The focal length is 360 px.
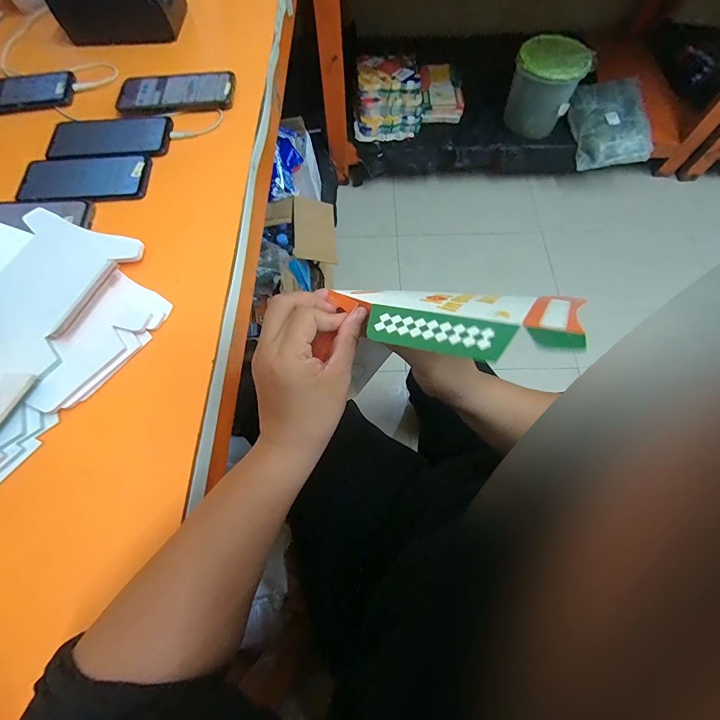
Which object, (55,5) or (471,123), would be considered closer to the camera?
(55,5)

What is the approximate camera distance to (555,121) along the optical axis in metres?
1.349

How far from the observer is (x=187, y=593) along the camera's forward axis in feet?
0.762

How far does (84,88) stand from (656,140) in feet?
5.887

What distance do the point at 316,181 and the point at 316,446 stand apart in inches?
47.18

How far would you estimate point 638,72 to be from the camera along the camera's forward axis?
1456 millimetres

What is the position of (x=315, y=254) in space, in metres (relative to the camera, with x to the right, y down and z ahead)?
(-0.127, -0.305, 1.033)

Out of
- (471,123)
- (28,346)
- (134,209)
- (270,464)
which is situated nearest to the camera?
(270,464)

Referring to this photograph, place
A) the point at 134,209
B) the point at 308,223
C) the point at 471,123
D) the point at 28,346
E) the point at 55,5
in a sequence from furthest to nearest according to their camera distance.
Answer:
the point at 471,123 → the point at 308,223 → the point at 55,5 → the point at 134,209 → the point at 28,346

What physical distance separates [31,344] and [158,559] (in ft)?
0.963

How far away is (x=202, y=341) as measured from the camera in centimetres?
38.7

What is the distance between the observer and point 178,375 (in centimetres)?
37.6

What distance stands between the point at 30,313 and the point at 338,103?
4.103ft

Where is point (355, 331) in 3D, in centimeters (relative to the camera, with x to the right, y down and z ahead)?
(-0.3, -2.2, 27.5)

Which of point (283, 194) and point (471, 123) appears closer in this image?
point (283, 194)

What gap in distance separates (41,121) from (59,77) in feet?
0.322

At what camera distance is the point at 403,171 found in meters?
1.511

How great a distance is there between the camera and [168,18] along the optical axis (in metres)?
0.585

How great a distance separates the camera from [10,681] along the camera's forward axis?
10.43 inches

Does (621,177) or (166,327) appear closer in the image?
(166,327)

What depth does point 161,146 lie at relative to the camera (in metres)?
0.499

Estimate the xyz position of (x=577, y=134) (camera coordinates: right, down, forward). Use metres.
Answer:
(0.830, -0.859, 1.369)

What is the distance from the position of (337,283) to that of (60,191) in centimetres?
112.3
